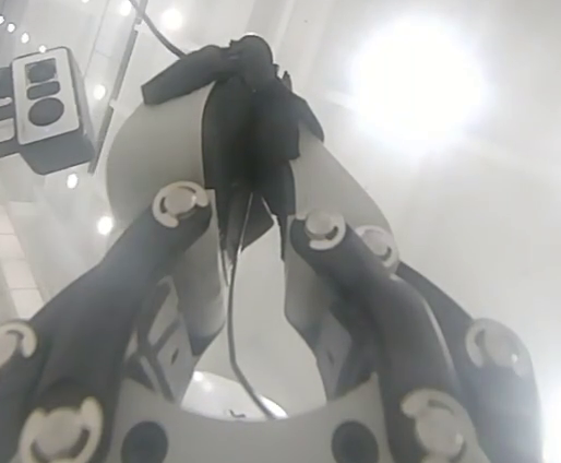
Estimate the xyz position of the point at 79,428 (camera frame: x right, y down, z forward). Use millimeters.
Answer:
(-26, 23, 70)

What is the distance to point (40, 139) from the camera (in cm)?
22.6

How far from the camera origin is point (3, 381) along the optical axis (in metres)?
0.077

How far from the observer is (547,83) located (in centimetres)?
231.3

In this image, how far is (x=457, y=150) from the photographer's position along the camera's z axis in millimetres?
2716

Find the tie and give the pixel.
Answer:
(234, 229)

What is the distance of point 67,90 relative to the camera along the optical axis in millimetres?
231

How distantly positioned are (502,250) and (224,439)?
9.013 feet

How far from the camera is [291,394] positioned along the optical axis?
3.882 meters

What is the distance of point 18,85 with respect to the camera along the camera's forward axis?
0.229 meters

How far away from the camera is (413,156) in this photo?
2919 mm

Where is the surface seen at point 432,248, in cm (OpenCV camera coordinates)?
(84.6, 4.8, 288.0)
